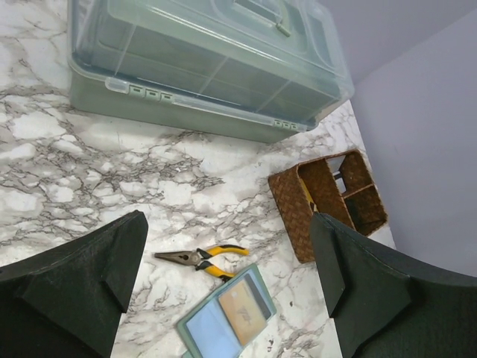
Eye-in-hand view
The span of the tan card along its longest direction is 3.5 in.
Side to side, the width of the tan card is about 2.2 in.
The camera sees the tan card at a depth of 18.1 in.
